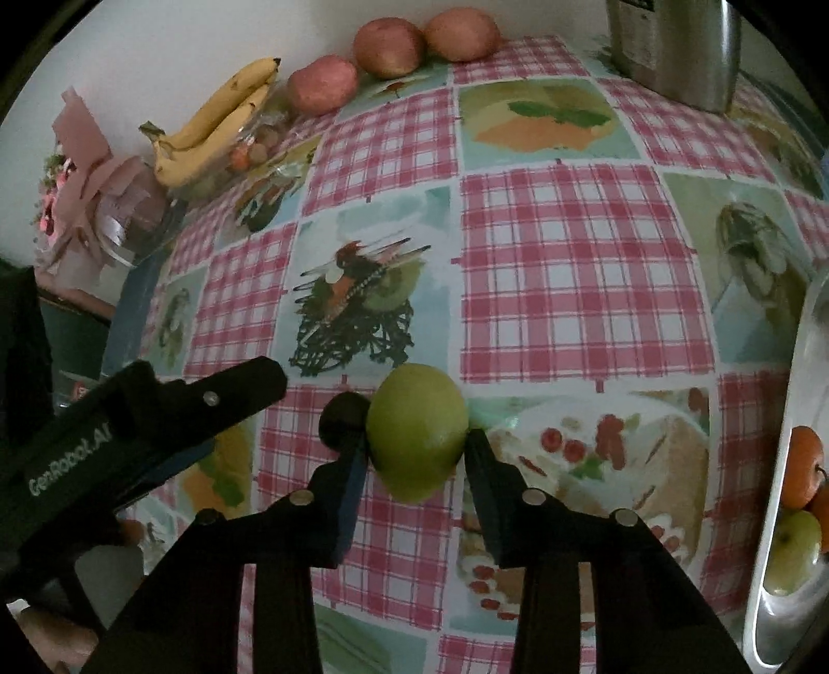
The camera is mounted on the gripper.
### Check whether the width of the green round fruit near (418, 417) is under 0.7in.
no

